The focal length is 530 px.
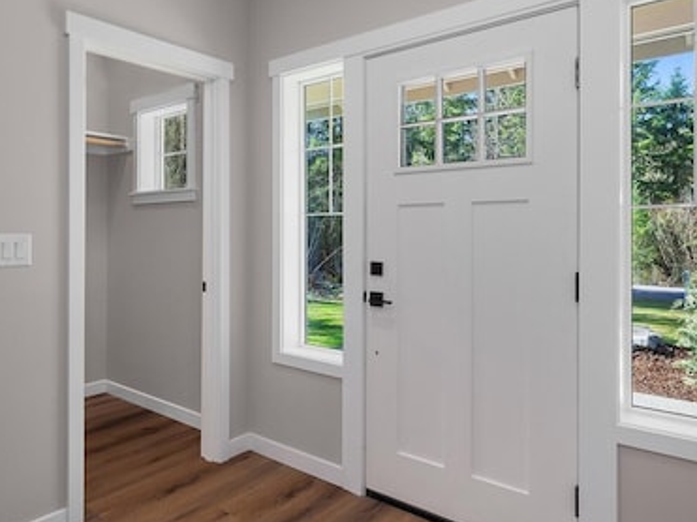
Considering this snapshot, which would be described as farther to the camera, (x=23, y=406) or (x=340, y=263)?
(x=340, y=263)

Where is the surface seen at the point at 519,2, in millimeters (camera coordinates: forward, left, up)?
(2054, -659, 1007)

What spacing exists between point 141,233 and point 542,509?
9.68 ft

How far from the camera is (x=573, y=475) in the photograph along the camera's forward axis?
2020 millimetres

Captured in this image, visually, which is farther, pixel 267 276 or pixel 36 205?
pixel 267 276

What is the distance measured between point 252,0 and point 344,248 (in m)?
1.60

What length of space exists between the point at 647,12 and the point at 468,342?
4.65ft

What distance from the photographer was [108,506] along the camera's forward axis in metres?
2.43

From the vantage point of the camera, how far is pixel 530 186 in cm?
207

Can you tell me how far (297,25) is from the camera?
2774mm

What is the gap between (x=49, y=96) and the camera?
6.90 ft

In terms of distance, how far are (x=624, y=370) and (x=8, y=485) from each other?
236 cm

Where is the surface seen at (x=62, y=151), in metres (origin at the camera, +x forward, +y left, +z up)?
(2.16, 1.21, 0.47)

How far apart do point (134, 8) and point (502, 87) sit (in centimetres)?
173

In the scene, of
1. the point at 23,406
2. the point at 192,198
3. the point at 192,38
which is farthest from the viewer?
the point at 192,198

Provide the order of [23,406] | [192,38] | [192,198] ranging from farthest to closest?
1. [192,198]
2. [192,38]
3. [23,406]

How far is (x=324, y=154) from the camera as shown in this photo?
2.87 meters

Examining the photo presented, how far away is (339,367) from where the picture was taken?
269cm

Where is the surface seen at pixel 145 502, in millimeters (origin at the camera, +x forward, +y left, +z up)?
(2477, 952, -1120)

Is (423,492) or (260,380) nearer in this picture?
(423,492)

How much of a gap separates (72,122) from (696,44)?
2.36m

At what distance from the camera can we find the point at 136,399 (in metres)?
3.78

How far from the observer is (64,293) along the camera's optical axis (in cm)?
220
